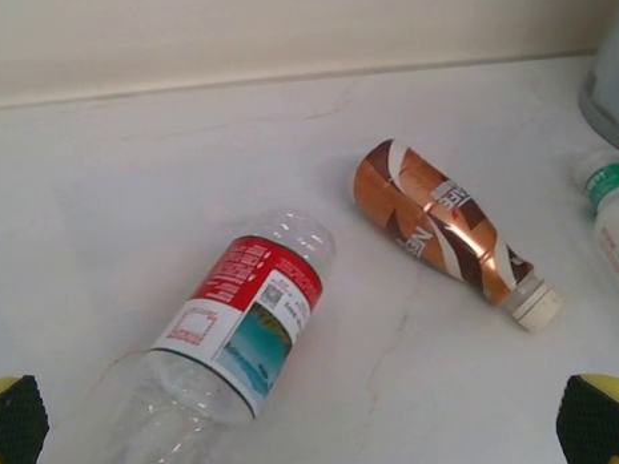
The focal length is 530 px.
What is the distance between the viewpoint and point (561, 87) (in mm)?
591

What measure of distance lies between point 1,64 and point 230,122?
226 millimetres

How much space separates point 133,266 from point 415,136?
28.9 centimetres

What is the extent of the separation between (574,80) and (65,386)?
60.1 cm

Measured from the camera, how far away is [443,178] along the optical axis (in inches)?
14.69

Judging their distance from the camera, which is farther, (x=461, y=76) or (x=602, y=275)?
(x=461, y=76)

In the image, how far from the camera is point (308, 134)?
0.491 m

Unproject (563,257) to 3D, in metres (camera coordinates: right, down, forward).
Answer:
(0.195, 0.019, 0.410)

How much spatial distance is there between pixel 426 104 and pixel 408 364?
30.7 cm

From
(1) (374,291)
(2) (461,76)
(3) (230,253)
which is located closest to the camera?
(3) (230,253)

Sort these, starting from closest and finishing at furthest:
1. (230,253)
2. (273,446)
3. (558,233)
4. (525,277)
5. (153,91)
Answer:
1. (273,446)
2. (230,253)
3. (525,277)
4. (558,233)
5. (153,91)

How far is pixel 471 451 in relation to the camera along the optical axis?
0.301 meters

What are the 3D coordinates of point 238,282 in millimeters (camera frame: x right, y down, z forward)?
(-40, 28, 293)

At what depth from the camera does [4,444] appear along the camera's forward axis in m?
0.084

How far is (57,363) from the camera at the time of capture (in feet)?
1.024

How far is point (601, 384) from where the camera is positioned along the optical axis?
0.284 ft

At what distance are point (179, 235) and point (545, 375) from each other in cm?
26.6

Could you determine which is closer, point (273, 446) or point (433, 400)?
point (273, 446)

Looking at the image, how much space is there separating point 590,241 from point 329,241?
0.753 ft

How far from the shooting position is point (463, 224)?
35.5 cm

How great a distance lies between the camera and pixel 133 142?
1.515 ft

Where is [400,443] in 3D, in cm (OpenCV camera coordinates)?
(5.0, 11.8, 30.0)

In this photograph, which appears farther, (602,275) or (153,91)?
(153,91)
